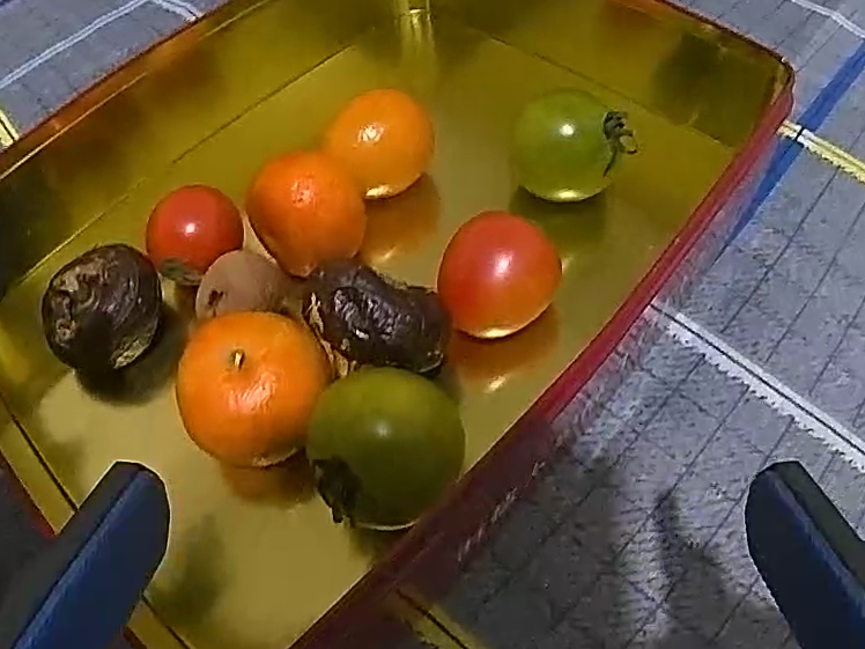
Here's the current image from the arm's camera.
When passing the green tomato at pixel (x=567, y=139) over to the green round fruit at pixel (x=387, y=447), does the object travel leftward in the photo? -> yes
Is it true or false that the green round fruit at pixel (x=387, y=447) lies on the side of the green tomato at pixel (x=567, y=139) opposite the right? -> true
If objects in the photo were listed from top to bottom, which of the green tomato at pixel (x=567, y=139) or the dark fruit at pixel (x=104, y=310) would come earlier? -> the green tomato
